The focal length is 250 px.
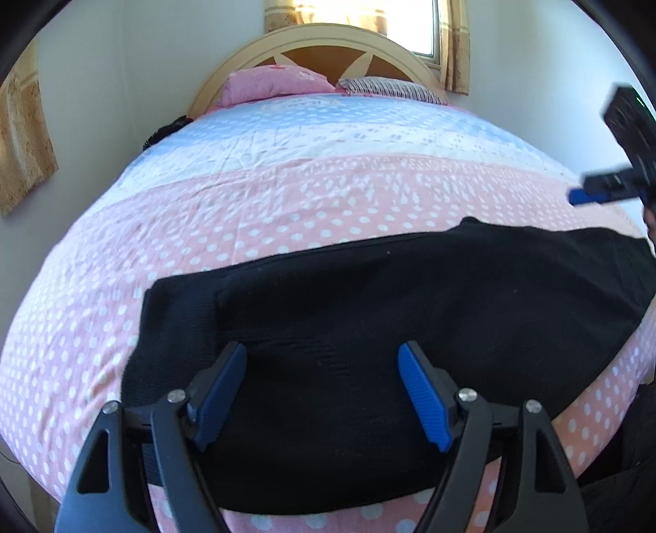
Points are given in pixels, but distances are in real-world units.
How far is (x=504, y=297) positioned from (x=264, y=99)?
4.514 feet

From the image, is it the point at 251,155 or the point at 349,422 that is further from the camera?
the point at 251,155

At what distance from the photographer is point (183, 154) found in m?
0.429

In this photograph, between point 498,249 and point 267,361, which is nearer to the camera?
point 267,361

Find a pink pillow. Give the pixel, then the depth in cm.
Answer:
[274,82], 99.4 cm

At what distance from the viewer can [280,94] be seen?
103.1 cm

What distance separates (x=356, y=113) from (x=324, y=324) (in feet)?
2.320

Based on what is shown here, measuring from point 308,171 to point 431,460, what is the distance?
31.4cm

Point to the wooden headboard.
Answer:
(323, 41)

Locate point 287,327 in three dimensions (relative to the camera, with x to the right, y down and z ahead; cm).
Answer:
(-1.7, 2.5, 12.7)

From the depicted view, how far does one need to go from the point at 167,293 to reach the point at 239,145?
391mm

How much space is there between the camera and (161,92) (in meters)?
1.158

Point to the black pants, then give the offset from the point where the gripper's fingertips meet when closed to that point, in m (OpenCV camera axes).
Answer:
(390, 328), offset (0.036, -0.010, -0.006)

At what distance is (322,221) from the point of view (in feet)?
0.722

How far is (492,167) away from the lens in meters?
0.349

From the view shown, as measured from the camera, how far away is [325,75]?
4.224ft

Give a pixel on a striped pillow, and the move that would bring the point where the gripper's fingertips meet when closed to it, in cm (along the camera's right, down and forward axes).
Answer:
(394,88), offset (44.2, -118.1, 101.1)

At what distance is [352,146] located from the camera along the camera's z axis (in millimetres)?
365

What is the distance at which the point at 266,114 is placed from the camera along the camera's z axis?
679 millimetres

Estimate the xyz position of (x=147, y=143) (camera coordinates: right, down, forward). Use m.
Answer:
(-1.066, -0.839, 1.104)

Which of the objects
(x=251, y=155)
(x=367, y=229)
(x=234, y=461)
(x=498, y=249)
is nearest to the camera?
(x=234, y=461)
